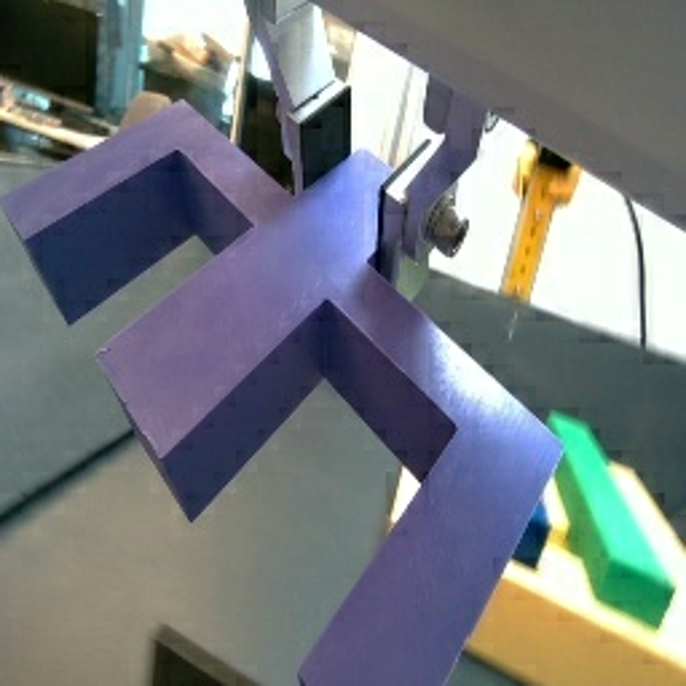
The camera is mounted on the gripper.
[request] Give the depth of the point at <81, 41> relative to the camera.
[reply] 2628 millimeters
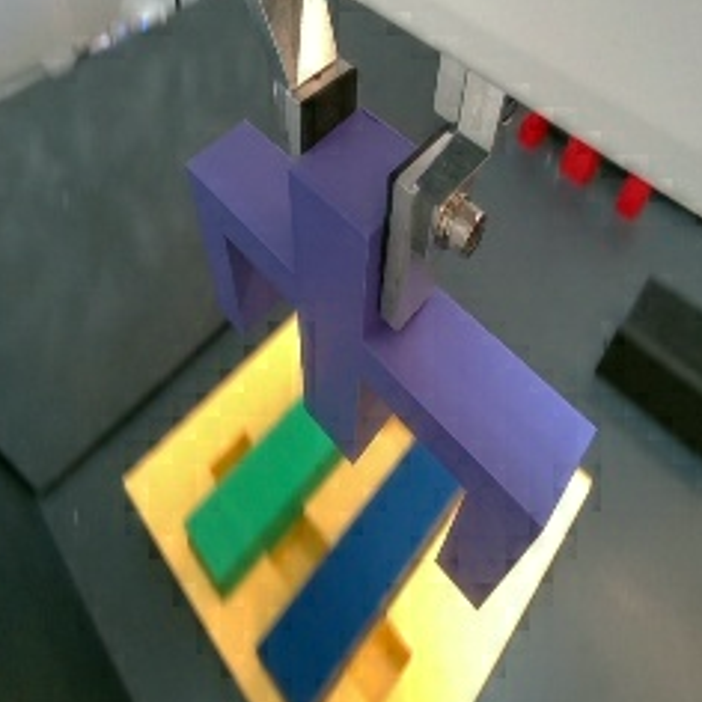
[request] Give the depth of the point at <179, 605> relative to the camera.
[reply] 332 millimeters
